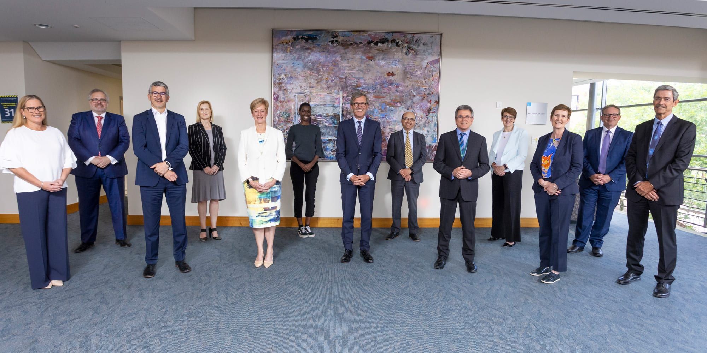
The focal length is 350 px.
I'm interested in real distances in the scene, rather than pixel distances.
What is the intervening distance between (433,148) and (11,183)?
706cm

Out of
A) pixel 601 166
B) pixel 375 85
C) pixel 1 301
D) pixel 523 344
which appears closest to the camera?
pixel 523 344

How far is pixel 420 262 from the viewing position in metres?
4.12

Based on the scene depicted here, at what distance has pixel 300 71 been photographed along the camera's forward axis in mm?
5516

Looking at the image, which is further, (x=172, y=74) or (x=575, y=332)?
(x=172, y=74)

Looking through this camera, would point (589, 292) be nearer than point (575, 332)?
No

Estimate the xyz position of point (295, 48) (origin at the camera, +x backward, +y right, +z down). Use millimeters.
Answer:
(-5492, -896, -1980)

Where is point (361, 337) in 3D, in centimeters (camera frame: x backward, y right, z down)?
(-256, 6, 117)

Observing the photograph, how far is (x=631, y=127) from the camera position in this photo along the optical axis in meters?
8.05

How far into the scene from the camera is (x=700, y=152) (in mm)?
6742

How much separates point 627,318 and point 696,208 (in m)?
5.73

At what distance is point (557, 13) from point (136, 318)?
229 inches

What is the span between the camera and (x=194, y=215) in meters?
5.82

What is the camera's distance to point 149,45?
5.55 m

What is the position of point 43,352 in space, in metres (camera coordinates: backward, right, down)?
(-2.34, -2.05, 1.17)

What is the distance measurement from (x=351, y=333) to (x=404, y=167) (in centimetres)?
293

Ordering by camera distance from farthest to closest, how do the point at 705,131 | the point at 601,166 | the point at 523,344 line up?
1. the point at 705,131
2. the point at 601,166
3. the point at 523,344

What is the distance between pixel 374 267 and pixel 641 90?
819 cm

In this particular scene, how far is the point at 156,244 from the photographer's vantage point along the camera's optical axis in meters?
3.66

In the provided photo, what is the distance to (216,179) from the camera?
4.96 metres

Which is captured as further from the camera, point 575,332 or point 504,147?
point 504,147

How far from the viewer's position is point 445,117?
576cm

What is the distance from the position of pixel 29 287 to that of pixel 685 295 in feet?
20.4
